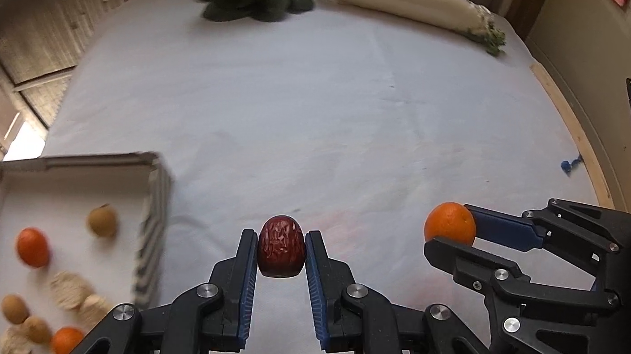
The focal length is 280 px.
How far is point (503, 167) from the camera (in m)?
0.219
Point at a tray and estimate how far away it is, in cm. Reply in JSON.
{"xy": [50, 194], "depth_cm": 19.5}
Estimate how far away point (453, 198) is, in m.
0.203
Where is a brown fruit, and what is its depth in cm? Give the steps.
Pixel: (281, 244)
Opposite edges: (281, 215), (281, 277)
Size in pixels = 277 − 215 = 62 px
Actual size ≈ 2.7 cm
Depth = focal length × actual size / size in pixels = 280 × 2.7 / 62 = 12.2 cm
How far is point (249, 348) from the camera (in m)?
0.149
